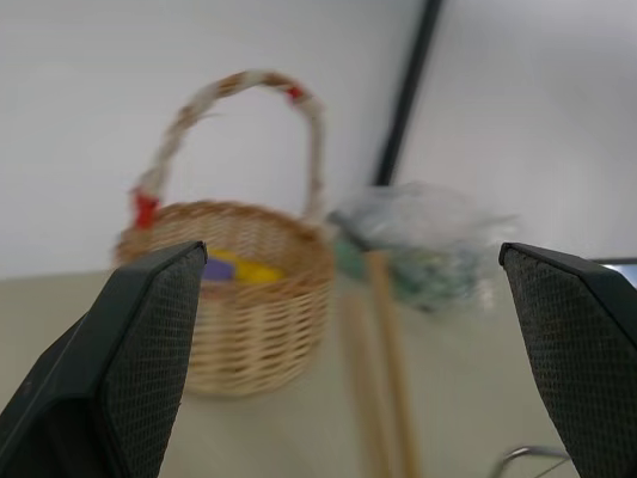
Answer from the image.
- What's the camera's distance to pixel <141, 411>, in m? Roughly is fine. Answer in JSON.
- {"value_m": 0.07}
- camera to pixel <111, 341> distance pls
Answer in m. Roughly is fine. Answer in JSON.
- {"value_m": 0.06}
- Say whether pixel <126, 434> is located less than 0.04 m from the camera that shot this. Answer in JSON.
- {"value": false}
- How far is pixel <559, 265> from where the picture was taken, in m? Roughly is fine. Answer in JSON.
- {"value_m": 0.08}
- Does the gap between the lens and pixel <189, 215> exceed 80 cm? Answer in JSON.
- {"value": false}
